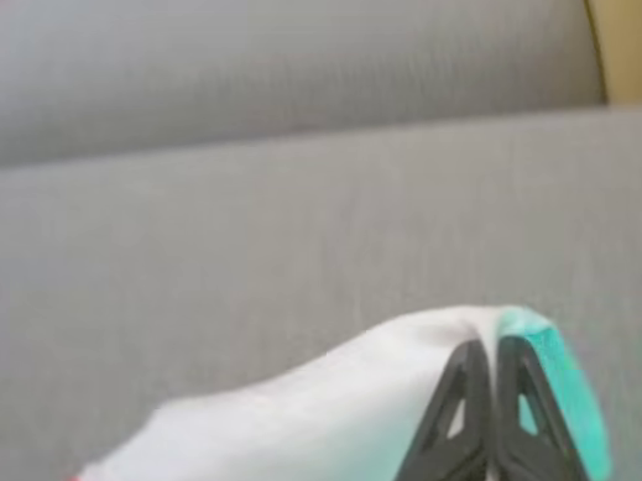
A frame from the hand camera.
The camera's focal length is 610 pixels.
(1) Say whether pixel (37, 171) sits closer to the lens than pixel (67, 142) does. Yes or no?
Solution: yes
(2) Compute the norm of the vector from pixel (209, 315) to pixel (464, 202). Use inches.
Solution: 4.4
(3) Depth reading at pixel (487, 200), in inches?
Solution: 10.0
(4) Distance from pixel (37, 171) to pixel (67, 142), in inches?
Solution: 6.8
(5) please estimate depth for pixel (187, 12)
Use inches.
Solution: 21.4
